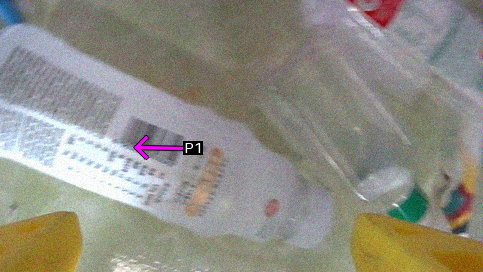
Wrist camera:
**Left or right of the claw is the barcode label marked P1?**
left

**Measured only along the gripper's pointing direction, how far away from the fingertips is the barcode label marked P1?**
5.6 centimetres

